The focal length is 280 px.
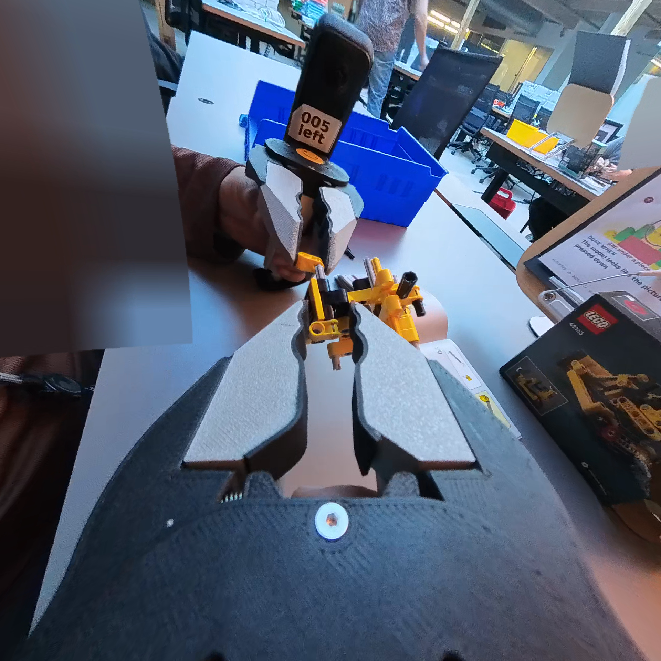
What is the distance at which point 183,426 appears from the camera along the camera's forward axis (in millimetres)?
71

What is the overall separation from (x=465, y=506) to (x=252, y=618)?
42mm

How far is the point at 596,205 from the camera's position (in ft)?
1.05

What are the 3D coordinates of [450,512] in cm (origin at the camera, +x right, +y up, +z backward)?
(2.2, -3.4, -5.1)

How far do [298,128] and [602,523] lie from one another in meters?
0.42

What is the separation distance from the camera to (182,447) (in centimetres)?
6.6

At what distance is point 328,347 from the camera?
0.488 feet

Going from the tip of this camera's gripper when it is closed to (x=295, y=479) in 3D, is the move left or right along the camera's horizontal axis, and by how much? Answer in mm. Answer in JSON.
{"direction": "left", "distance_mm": 23}

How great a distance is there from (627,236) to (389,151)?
17.12 inches

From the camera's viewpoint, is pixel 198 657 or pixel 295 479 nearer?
pixel 198 657

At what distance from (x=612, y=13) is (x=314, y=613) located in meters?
7.88

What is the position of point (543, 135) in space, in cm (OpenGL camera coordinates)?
(138.2, 127.0, -180.3)

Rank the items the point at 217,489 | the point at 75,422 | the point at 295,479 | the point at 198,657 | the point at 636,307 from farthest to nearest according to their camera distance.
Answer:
1. the point at 75,422
2. the point at 636,307
3. the point at 295,479
4. the point at 217,489
5. the point at 198,657

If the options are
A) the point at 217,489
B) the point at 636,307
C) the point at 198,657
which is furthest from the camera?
the point at 636,307

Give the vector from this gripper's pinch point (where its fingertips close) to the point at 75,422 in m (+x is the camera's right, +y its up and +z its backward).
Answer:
(-0.227, -0.096, -0.095)

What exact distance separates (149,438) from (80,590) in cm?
2.8

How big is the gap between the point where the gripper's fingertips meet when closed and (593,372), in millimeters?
246

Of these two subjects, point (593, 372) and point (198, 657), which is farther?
point (593, 372)

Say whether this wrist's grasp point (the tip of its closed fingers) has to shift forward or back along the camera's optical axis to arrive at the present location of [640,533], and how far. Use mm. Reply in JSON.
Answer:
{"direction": "forward", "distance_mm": 79}

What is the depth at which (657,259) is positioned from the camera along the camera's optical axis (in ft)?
0.91

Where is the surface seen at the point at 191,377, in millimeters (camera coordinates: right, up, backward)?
(-106, -36, -211)

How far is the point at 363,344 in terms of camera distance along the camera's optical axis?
0.337 ft

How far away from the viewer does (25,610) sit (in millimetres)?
203

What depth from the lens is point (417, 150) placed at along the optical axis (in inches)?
19.57

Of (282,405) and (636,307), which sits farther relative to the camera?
(636,307)

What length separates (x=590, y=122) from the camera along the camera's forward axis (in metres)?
1.51

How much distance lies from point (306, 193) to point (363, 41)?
0.333 ft
